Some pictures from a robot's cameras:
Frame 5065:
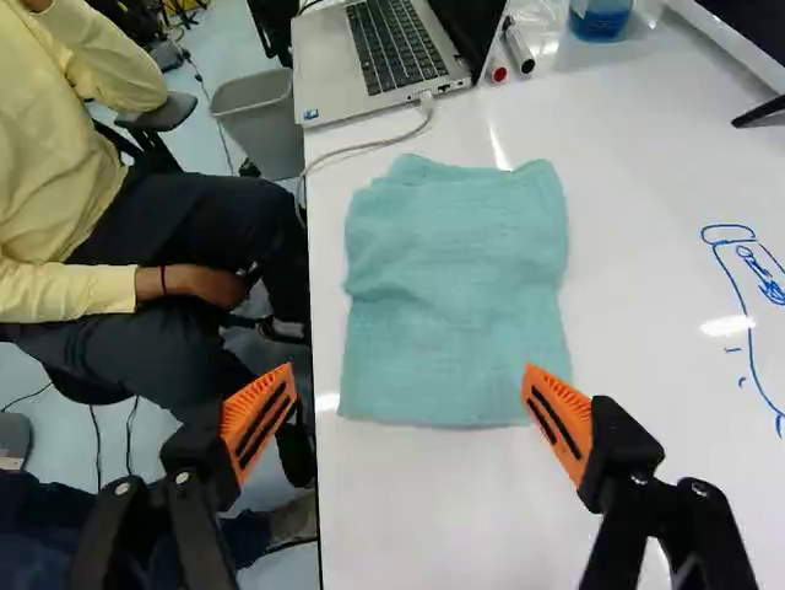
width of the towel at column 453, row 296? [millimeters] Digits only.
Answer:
163
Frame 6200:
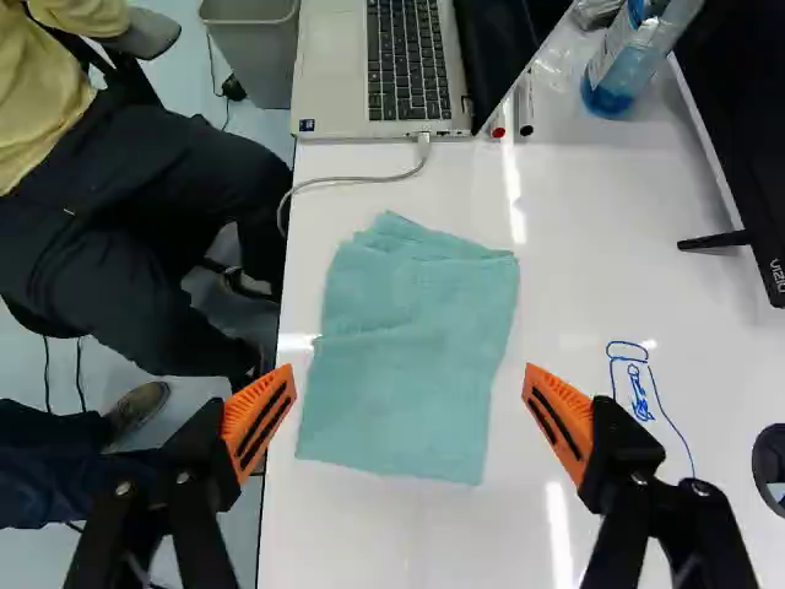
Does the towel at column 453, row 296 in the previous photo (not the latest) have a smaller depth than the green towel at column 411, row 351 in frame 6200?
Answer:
Yes.
